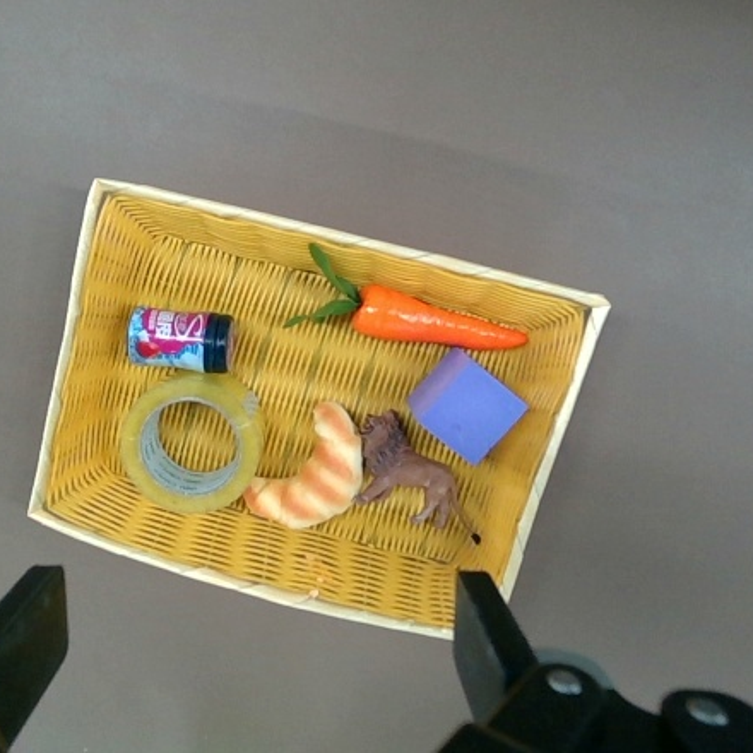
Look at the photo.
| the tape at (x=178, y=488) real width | 11.1 centimeters. |
